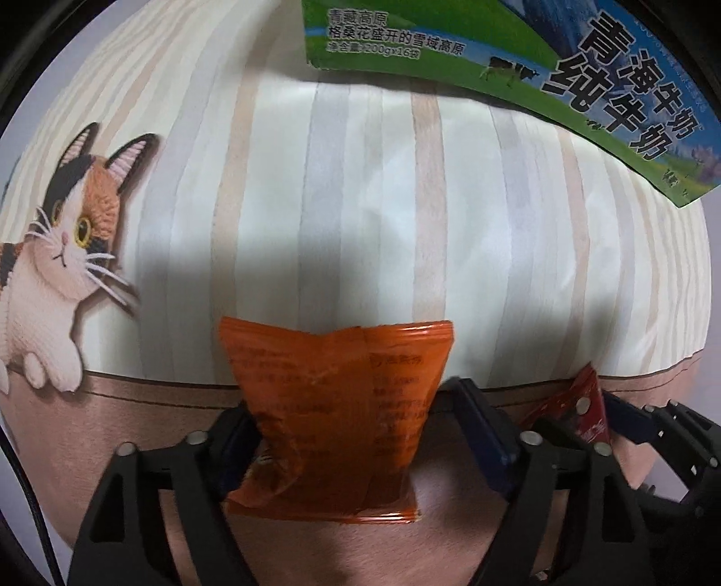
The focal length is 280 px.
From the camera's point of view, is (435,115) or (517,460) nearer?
(517,460)

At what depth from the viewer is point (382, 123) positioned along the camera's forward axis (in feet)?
0.332

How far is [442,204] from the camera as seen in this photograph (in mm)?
103

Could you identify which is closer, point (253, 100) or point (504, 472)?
point (504, 472)

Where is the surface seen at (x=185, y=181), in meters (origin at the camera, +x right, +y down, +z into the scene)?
(-0.078, -0.055, 0.095)

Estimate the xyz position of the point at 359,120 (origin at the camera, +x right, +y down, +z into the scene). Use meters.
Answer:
(-0.001, -0.081, 0.101)

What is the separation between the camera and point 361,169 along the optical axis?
101 mm

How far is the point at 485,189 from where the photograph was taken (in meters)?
0.104

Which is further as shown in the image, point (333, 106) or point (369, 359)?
point (333, 106)

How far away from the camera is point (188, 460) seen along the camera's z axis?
5.8 cm

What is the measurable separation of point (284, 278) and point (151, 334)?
0.069m

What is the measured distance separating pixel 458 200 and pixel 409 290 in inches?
1.70

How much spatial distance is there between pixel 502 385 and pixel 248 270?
0.120 meters

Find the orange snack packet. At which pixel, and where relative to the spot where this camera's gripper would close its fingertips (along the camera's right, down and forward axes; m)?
(332, 406), offset (-0.008, -0.006, -0.053)

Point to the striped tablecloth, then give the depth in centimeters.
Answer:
[361, 203], 10.1 centimeters

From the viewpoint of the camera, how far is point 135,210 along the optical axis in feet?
0.304

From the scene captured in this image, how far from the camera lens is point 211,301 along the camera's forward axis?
100 millimetres

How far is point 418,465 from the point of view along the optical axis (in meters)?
0.109

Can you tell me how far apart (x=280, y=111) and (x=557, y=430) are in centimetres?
17.7
